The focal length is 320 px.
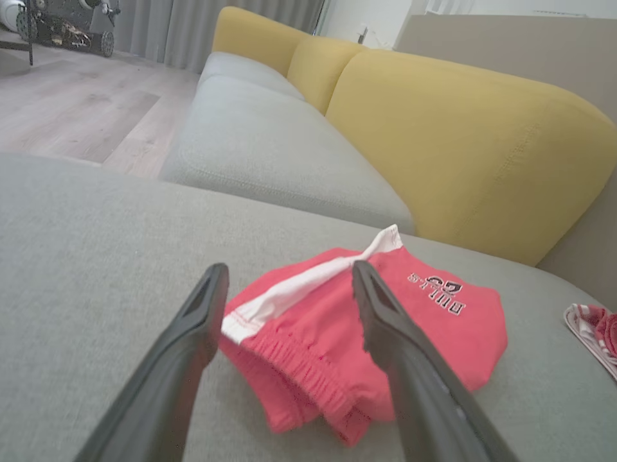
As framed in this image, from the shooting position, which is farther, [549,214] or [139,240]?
[549,214]

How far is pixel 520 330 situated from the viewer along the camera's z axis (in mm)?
368

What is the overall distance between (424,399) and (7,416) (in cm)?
20.0

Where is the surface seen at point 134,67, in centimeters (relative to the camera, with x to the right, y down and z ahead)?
(-148.0, -139.4, 258.9)

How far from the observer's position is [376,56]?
50.95 inches

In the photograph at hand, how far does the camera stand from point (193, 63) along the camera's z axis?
326.3cm

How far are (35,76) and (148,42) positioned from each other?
5.797 ft

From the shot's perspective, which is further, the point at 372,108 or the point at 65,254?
the point at 372,108

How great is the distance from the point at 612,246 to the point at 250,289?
2.784 feet

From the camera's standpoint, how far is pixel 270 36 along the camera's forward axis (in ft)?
8.246

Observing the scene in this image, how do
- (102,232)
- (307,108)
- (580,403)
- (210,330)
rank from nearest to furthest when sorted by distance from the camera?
(210,330) → (102,232) → (580,403) → (307,108)

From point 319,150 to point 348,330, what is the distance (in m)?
0.642

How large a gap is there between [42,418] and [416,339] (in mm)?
189

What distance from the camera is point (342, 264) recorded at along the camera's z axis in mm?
268

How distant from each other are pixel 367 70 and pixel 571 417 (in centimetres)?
125.5

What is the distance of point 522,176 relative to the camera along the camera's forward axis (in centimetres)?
63.4

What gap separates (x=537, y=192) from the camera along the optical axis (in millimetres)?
656

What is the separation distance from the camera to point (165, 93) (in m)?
2.230

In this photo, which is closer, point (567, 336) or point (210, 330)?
point (210, 330)

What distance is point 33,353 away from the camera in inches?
6.52

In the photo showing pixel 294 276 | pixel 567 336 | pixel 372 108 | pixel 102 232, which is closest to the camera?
pixel 294 276

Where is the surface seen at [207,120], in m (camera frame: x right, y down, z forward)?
(-0.243, -0.268, 0.752)

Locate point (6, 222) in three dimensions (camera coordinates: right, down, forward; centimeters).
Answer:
(-25.7, -0.8, 24.4)
